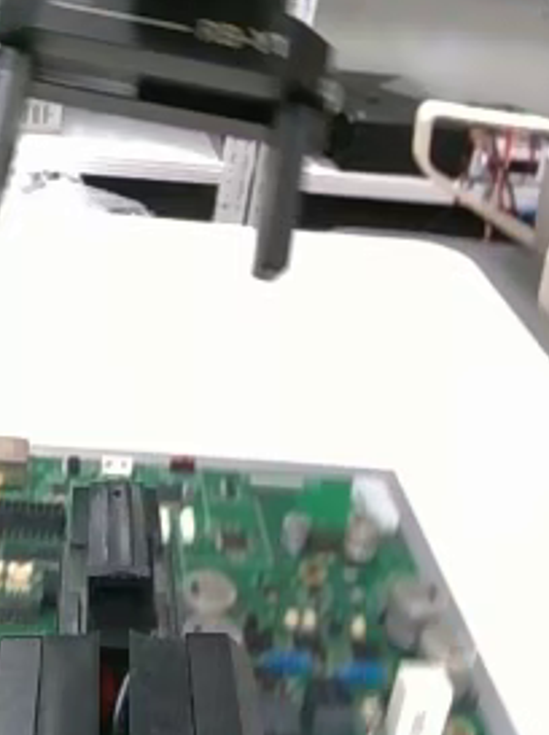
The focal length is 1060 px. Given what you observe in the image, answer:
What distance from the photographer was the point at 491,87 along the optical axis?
308.2 cm

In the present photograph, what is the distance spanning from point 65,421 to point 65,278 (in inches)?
8.85

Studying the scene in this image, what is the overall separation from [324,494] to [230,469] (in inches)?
1.59

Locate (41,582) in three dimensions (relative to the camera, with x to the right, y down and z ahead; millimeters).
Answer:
(-82, 75, 379)

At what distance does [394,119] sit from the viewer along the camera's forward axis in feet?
8.707

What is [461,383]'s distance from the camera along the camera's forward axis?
0.887m

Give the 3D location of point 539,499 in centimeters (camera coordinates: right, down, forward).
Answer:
(17.6, 8.5, 76.3)

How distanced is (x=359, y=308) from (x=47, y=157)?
5.532ft

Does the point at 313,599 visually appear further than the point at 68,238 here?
No

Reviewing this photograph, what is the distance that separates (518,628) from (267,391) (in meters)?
0.257

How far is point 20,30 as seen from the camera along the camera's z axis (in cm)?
33.2

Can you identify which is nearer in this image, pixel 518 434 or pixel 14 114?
pixel 14 114

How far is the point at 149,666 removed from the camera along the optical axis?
106mm

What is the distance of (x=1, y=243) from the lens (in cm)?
95.3

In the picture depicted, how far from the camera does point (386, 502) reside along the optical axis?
464 millimetres

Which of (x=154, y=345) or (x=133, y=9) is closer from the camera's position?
(x=133, y=9)

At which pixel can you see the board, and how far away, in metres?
(205, 599), 0.383 metres

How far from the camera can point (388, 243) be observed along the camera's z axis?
1.135m
